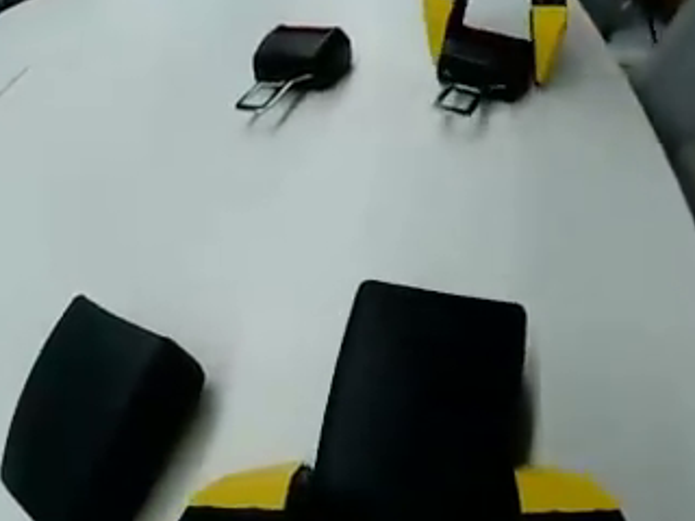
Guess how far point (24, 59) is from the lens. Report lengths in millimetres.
The distance from the camera to point (24, 59) is 380mm.

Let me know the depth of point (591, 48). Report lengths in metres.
The z-distance from the camera to point (591, 48) is 0.262m.

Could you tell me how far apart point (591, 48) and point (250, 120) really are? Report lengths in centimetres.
The vector from point (591, 48) to point (250, 120) has a length of 23.4cm.

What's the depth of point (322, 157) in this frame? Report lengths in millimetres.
The distance from the camera to point (322, 157) is 203mm.

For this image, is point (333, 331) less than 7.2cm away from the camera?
No

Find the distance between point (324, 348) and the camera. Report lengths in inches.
In camera coordinates, point (324, 348) has a depth of 5.7in.

